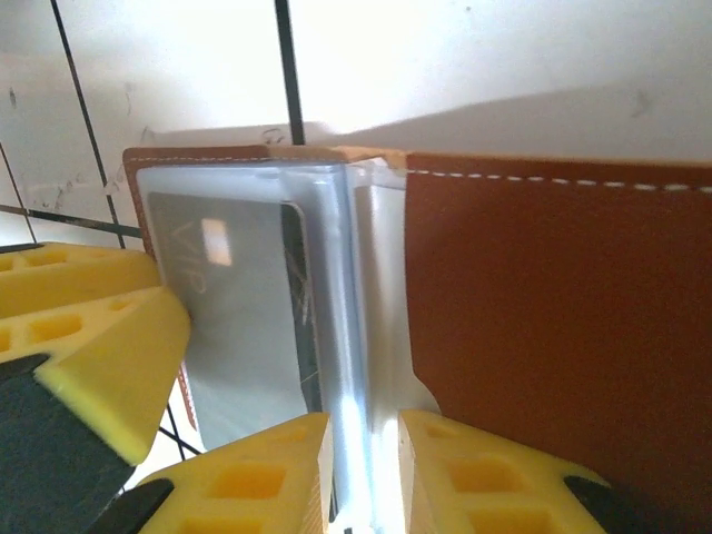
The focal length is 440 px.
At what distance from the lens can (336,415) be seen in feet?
0.341

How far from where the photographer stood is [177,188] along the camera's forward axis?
113 mm

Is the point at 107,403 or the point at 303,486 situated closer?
the point at 303,486

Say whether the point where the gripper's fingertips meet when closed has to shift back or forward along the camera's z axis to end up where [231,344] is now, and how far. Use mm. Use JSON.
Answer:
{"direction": "forward", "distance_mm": 27}

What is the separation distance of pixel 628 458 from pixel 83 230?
0.665 feet

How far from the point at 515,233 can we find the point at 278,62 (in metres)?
0.062

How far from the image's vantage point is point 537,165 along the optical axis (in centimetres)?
6.3

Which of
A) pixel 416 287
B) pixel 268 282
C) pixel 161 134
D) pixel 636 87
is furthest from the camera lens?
pixel 161 134

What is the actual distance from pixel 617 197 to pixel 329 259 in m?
0.052

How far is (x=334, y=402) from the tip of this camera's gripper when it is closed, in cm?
1.3

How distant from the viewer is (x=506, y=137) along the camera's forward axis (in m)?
0.070

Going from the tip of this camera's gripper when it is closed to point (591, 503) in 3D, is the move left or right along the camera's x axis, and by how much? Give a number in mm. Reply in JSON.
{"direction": "right", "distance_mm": 28}

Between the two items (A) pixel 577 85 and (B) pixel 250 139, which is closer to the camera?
(A) pixel 577 85

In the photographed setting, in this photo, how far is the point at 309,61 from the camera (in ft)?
0.289

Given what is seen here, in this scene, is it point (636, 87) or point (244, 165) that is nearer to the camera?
point (636, 87)

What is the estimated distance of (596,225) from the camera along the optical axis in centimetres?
6.1

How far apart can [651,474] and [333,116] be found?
83 mm

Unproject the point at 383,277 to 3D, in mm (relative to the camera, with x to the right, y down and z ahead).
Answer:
(5, 1, 87)

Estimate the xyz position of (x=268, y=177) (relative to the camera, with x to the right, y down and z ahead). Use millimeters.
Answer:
(-18, -20, 93)

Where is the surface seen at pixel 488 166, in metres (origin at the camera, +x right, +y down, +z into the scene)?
(0.021, -0.016, 0.068)

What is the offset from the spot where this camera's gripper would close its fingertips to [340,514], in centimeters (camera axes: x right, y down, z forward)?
(-0.6, 2.9, 2.1)

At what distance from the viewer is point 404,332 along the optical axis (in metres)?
0.088

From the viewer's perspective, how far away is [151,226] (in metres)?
0.127

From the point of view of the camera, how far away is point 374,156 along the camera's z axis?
8.2cm

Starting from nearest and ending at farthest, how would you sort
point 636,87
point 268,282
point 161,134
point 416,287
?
1. point 636,87
2. point 416,287
3. point 268,282
4. point 161,134

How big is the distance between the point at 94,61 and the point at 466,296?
0.137 meters

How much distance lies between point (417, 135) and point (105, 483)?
10.2cm
